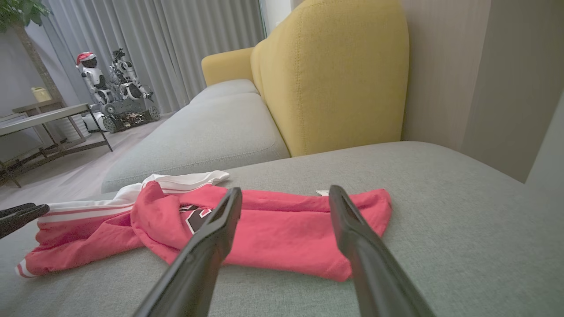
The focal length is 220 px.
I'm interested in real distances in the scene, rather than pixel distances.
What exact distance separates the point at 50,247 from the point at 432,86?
744 mm

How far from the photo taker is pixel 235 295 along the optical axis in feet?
0.635

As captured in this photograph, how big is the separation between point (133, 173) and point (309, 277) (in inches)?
23.61

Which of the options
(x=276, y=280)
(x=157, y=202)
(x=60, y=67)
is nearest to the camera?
(x=276, y=280)

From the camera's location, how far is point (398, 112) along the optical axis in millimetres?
565

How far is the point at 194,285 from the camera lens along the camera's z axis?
6.3 cm

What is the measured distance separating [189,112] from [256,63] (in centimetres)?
87.1

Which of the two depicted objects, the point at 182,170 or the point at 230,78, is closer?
the point at 182,170

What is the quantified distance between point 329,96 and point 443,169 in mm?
290

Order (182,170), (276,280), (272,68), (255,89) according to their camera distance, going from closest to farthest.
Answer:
(276,280) < (182,170) < (272,68) < (255,89)

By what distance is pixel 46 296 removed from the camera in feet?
0.709

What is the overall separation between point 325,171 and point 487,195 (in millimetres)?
214

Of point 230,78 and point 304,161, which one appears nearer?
point 304,161

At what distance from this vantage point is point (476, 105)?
1.364 feet

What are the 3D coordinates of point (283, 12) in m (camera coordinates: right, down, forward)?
(0.008, -1.369, 1.775)

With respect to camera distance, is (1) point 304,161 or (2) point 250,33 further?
(2) point 250,33

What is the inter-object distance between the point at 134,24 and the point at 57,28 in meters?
1.054

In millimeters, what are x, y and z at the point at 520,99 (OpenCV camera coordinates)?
(494, -160, 424)

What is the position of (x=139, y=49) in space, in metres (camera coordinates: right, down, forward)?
(-2.071, -1.846, 3.060)

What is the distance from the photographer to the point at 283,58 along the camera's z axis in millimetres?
535

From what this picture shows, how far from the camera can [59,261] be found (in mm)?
242

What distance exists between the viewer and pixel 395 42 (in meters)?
0.483

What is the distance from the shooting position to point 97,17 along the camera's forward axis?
2818 mm
